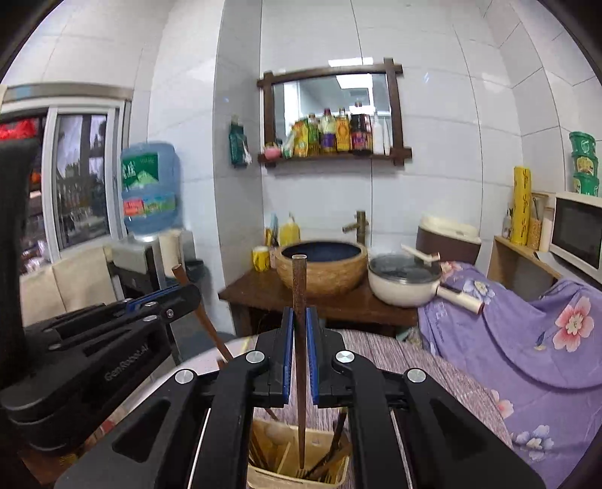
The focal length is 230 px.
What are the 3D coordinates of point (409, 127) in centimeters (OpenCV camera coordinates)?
(52.1, -60.9, 90.5)

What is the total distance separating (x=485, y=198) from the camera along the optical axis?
0.864m

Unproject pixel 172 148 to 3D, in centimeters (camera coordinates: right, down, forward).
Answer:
(-56.2, -46.2, 82.7)

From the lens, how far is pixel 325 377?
0.227ft

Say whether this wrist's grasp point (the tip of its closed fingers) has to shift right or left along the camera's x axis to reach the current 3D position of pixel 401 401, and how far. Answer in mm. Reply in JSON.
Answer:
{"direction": "right", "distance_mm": 32}

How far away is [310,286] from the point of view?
2.706ft

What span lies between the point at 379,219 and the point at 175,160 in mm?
1011

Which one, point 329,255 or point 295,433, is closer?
point 295,433

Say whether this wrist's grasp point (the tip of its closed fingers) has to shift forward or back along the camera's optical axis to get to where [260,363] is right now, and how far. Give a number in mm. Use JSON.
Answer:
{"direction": "back", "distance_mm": 56}

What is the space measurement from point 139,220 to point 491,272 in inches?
66.84

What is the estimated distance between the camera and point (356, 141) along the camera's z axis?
2.968 feet

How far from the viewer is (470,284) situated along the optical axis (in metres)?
0.610

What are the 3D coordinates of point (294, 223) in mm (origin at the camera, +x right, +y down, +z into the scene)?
(-36, -155, 1190)

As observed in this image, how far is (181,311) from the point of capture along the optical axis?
132 mm

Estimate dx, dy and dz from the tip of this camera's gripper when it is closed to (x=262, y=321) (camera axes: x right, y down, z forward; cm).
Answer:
(-17.8, 27.3, 89.5)

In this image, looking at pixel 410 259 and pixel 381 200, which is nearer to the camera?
pixel 410 259

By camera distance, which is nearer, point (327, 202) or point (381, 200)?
point (381, 200)

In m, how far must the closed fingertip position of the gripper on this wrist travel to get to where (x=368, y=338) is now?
0.544

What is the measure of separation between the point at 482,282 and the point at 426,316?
0.248m

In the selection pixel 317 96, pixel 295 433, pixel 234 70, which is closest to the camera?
pixel 295 433

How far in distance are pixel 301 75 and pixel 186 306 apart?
1.258 m

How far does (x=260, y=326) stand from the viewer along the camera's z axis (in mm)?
1010

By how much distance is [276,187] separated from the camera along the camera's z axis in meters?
1.212

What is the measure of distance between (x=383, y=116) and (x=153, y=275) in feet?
4.098

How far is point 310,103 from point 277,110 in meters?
0.192

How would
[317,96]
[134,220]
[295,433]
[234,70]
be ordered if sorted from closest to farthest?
[295,433] < [134,220] < [234,70] < [317,96]

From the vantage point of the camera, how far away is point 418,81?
2.633ft
